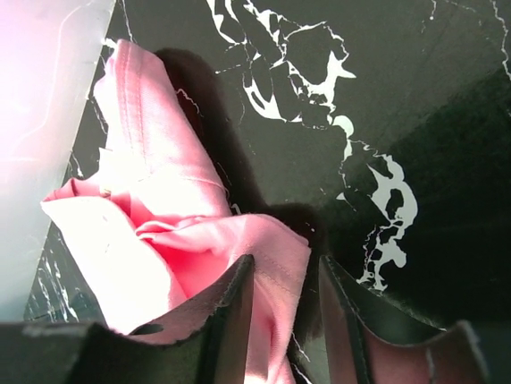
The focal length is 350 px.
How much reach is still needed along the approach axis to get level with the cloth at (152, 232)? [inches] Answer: 1.5 in
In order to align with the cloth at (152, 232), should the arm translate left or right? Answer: Left
